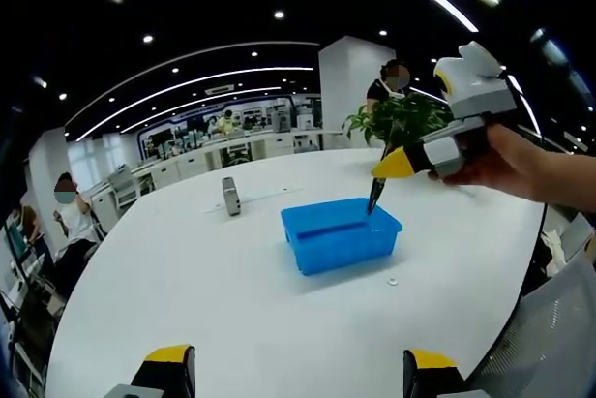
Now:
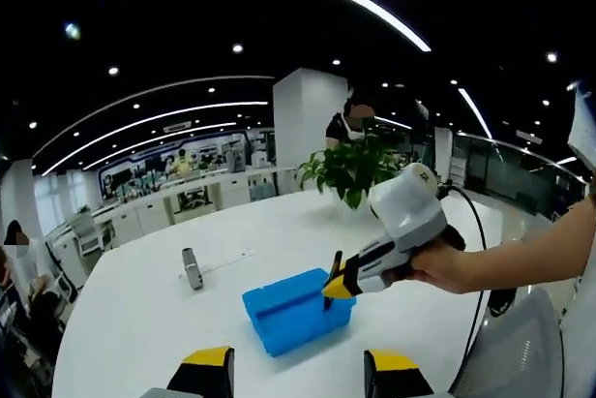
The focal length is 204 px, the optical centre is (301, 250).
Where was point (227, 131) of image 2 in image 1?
[272, 95]
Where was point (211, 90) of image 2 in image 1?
[254, 54]
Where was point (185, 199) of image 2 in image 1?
[227, 157]
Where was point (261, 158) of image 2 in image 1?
[307, 120]
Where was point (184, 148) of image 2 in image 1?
[227, 110]
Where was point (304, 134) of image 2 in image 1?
[351, 99]
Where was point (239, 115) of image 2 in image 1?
[284, 80]
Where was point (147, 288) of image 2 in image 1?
[181, 217]
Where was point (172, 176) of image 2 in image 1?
[215, 136]
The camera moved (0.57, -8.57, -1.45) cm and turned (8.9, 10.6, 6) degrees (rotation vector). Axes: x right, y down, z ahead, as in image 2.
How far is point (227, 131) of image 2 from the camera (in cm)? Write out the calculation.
Same point in image 1: (272, 95)
Lens distortion: too large to triangulate
Depth ≈ 446.5 cm
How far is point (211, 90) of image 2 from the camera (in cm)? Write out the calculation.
Same point in image 1: (254, 54)
Lens distortion: too large to triangulate
Depth ≈ 258.7 cm
